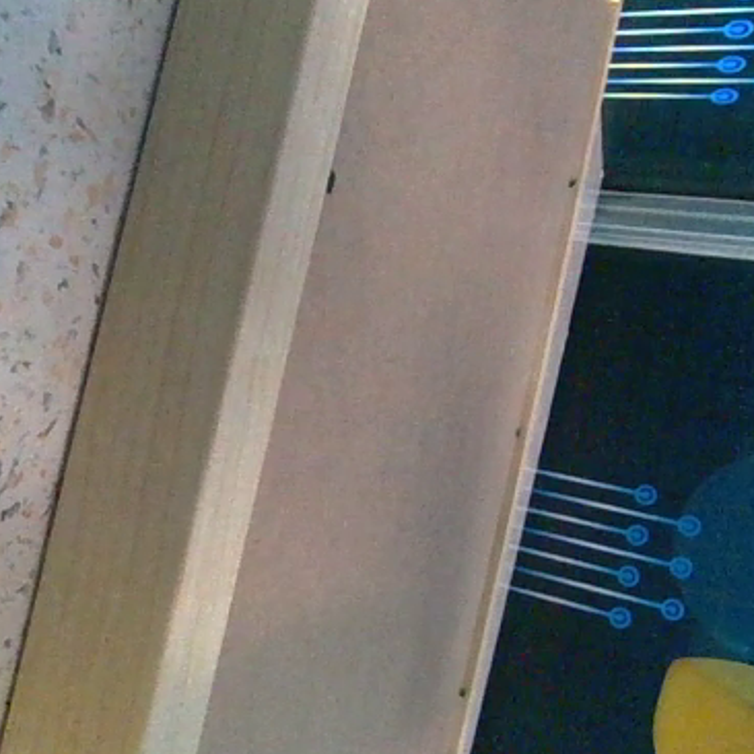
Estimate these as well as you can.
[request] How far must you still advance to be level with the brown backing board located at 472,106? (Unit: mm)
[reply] Measured along the approach axis, the fingertips are short of the brown backing board located at 472,106 by 206 millimetres.
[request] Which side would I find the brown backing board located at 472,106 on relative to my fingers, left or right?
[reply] To reach the brown backing board located at 472,106, the hand has to go right.
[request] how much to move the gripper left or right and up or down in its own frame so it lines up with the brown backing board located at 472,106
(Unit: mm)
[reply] The in-plane displacement from the gripper axis to the brown backing board located at 472,106 amounts to 57 millimetres to the right and 42 millimetres up.
